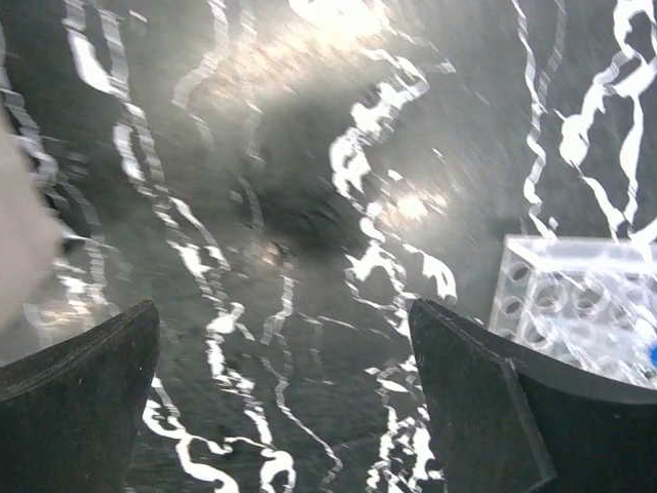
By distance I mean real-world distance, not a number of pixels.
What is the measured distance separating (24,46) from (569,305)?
295mm

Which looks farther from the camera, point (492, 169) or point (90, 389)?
point (492, 169)

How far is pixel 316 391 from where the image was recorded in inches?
9.99

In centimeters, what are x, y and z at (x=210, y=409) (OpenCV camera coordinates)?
(-6.9, 9.5, 25.3)

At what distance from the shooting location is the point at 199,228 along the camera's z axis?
0.720 feet

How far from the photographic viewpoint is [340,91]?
20.4 cm

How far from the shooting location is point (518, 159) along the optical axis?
22.0 centimetres

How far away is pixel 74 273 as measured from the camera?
22.2 cm

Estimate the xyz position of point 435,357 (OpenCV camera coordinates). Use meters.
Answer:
(0.029, 0.031, 0.125)

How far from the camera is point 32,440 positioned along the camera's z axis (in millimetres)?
70

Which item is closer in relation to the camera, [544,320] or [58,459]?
[58,459]

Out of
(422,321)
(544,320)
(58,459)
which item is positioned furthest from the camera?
(544,320)

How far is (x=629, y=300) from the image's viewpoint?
246mm

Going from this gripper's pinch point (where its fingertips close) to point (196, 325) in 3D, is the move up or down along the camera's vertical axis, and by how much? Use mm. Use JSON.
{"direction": "down", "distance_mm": 23}

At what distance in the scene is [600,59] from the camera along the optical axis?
208 mm

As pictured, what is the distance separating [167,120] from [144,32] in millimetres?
38

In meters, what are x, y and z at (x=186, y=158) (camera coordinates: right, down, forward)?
(-0.068, -0.042, 0.209)

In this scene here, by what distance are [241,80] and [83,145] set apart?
0.268 ft

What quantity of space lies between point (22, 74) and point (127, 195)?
7.0 cm

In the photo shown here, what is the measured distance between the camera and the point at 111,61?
7.58 inches

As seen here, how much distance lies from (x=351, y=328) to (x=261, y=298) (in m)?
0.051

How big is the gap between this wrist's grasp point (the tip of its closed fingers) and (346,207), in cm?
8.8

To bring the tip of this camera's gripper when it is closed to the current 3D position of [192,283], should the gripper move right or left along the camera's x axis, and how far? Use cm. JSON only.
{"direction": "left", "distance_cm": 5.1}

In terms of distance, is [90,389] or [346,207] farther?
[346,207]

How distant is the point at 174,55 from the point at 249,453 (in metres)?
0.223

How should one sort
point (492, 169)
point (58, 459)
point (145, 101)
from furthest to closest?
point (492, 169), point (145, 101), point (58, 459)

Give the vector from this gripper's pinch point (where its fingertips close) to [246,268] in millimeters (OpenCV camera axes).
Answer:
(-22, -8, 80)
